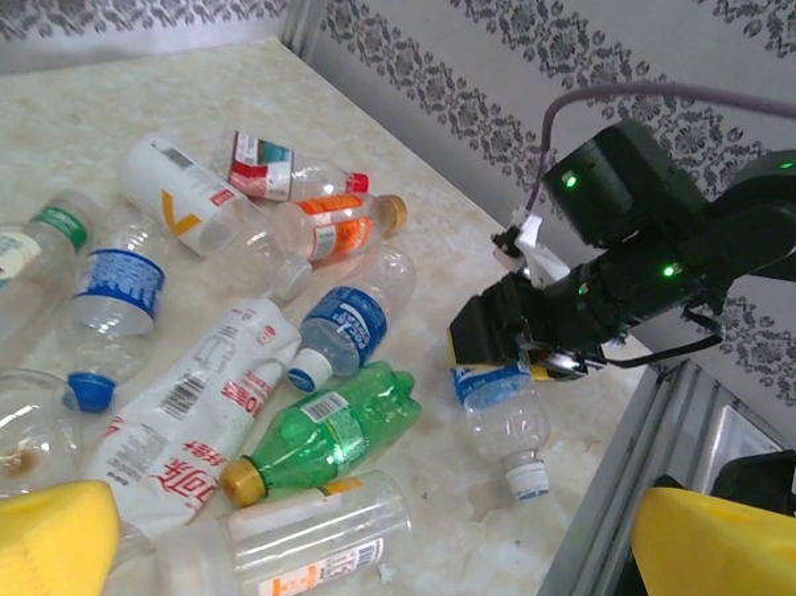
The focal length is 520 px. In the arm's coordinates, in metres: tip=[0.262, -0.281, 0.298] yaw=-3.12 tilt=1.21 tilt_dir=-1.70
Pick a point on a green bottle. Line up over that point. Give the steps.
Green bottle: pixel (335, 428)
Going straight down, the gripper lands: below the picture
Offset right in the picture ≈ 0.058 m
Offset up in the picture ≈ 0.147 m
Picture right, in the arm's axes = (cos(yaw), sin(yaw)) = (cos(-3.12), sin(-3.12)) = (-1.000, -0.022)
Picture up, in the arm's axes = (-sin(yaw), cos(yaw)) = (0.022, -1.000)
Move = offset right × picture right + offset up × picture up = 0.058 × (-1.000, -0.022) + 0.147 × (0.022, -1.000) = (-0.055, -0.148) m
Goal = tip + move = (0.262, -0.281) + (-0.055, -0.148) = (0.207, -0.429) m
Length of the move = √((-0.055)² + (-0.148)²) = 0.158 m
Lined up to begin with (within 0.02 m)? 0.158 ≥ 0.02, so no
